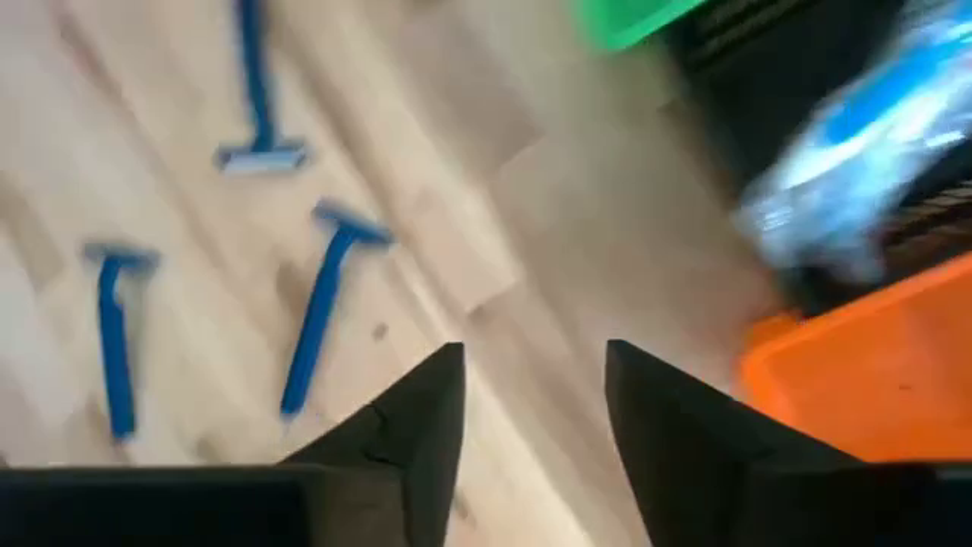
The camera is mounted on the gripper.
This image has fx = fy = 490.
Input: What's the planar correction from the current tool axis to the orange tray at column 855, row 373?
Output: 14.1 cm to the right and 5.5 cm down to line up with the orange tray.
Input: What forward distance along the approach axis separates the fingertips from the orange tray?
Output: 8.3 cm along the approach axis.
